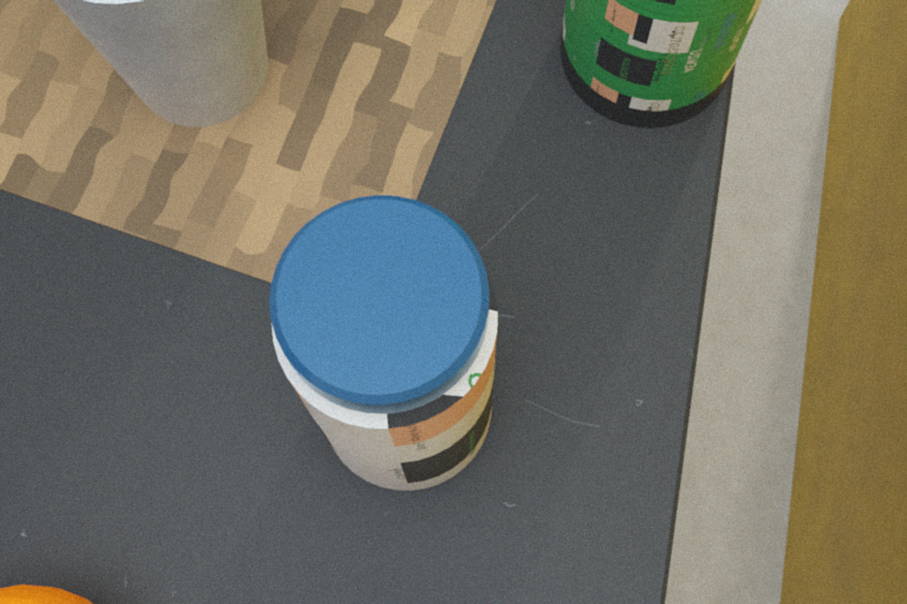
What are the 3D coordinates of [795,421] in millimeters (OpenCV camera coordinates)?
(309, 108, 1050)

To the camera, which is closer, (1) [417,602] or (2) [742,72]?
(1) [417,602]

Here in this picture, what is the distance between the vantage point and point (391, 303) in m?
0.290

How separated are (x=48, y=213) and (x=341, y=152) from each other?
0.115 meters

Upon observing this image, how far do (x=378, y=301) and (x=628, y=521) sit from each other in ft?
0.532

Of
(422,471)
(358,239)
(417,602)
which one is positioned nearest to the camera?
(358,239)

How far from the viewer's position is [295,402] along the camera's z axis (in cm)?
42.3

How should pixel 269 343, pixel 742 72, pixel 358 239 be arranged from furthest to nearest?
pixel 742 72 > pixel 269 343 > pixel 358 239

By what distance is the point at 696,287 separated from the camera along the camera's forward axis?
17.07 inches

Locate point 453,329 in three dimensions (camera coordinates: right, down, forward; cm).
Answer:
(0.0, 0.7, 28.8)

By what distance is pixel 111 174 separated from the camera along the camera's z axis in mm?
450

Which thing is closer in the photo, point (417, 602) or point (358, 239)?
point (358, 239)

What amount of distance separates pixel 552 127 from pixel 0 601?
0.848 feet

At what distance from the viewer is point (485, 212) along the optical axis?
0.444 meters

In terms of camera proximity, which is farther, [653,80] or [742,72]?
[742,72]

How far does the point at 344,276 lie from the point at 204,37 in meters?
0.137

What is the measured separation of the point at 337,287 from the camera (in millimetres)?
292

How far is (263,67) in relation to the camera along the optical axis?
451mm

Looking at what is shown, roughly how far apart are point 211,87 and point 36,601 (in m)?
0.188

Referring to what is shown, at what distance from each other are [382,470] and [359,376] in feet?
0.297

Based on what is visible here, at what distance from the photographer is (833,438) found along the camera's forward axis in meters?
0.925

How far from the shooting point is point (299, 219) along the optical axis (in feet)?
1.455

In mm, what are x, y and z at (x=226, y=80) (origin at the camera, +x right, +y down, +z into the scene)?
(-83, -81, 425)
